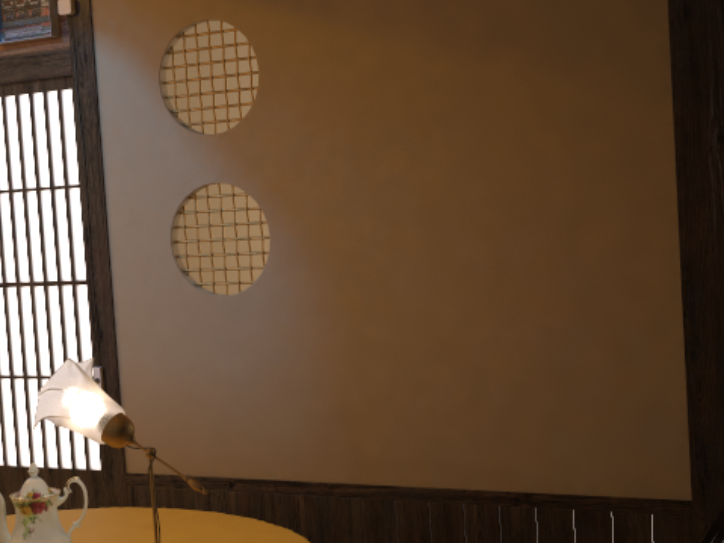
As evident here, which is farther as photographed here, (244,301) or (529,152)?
(244,301)

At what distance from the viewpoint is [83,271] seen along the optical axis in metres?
7.02

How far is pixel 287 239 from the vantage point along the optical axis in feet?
15.8

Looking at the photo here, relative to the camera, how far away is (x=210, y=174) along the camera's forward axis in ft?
16.2

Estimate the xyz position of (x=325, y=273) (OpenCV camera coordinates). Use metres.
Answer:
(-0.13, 0.01, 4.77)

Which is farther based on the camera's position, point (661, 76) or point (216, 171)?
point (216, 171)

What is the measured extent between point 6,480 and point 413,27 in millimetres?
2519

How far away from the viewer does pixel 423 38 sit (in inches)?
179

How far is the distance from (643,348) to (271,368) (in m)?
1.34

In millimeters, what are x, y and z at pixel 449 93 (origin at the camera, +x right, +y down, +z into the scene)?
(291, -598, 4529)

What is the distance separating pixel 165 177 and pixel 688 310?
1.96 meters

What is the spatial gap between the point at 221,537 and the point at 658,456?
174cm

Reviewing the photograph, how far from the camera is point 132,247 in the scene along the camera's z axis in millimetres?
5091

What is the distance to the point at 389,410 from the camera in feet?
15.5

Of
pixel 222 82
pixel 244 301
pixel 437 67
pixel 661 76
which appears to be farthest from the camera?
pixel 222 82

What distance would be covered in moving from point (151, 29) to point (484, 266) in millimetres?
1551

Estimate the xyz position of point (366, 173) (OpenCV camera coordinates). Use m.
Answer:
(0.01, -0.34, 4.68)

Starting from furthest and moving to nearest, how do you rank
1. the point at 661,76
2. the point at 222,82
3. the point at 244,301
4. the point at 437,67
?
1. the point at 222,82
2. the point at 244,301
3. the point at 437,67
4. the point at 661,76

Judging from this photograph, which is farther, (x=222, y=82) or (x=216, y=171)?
(x=222, y=82)

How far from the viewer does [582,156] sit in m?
4.37

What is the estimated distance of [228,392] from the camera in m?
4.97

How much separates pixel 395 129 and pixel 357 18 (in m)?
0.41

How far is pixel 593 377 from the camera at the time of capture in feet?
14.5
